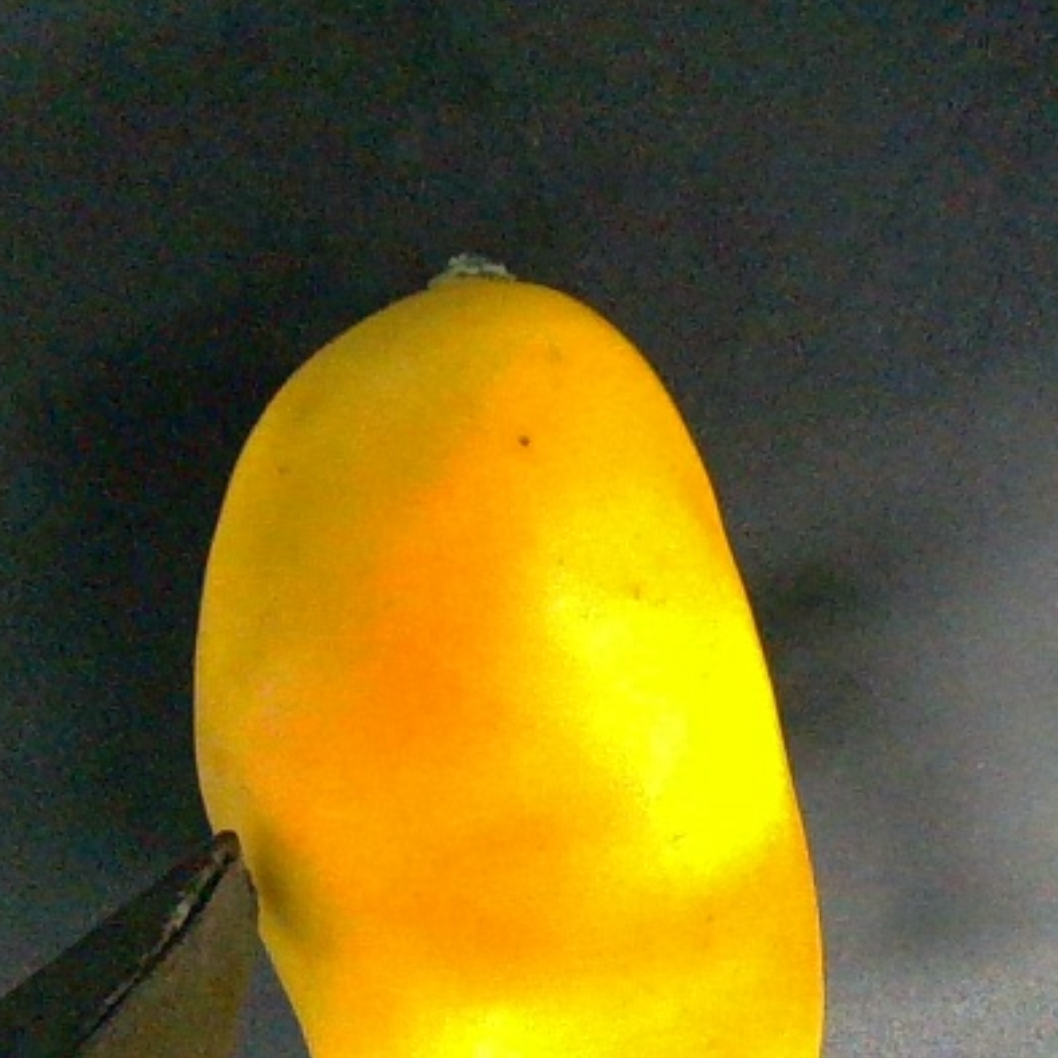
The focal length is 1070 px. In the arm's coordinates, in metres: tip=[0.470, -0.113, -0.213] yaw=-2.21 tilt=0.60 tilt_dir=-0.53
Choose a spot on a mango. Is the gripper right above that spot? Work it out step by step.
Mango: pixel (514, 766)
Where the gripper would land: (664, 859)
Offset right in the image ≈ -0.013 m
Offset up in the image ≈ 0.009 m
Image right, in the arm's axes = (cos(yaw), sin(yaw)) = (cos(-2.21), sin(-2.21)) = (-0.597, -0.803)
Image up, in the arm's axes = (-sin(yaw), cos(yaw)) = (0.803, -0.597)
Move = offset right × image right + offset up × image up = -0.013 × (-0.597, -0.803) + 0.009 × (0.803, -0.597) = (0.015, 0.005) m
New position = tip + move = (0.470, -0.113) + (0.015, 0.005) = (0.485, -0.108) m
Distance to move = √(0.015² + 0.005²) = 0.016 m
Lined up (within 0.02 m)? 0.016 < 0.02, so yes
